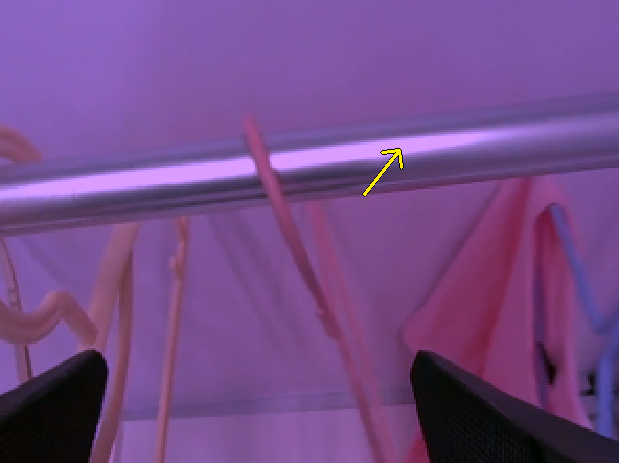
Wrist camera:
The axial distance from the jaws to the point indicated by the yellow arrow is 3.7 centimeters.
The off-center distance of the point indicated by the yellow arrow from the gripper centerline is 3.6 centimeters right.
